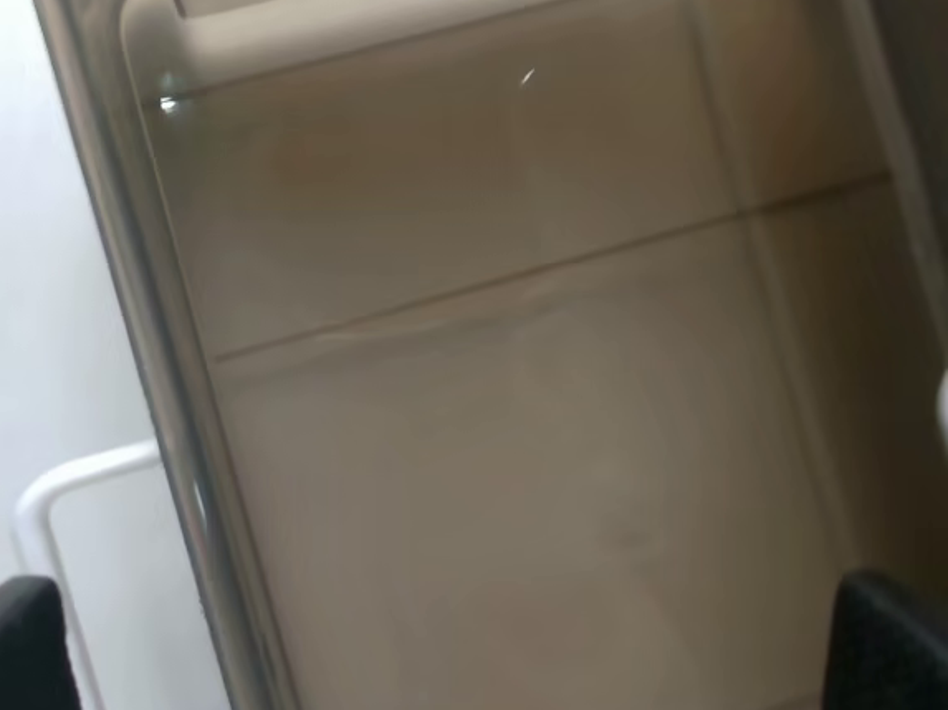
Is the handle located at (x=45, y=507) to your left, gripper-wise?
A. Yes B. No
A.
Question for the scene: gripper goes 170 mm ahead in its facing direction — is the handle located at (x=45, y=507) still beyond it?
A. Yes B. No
B.
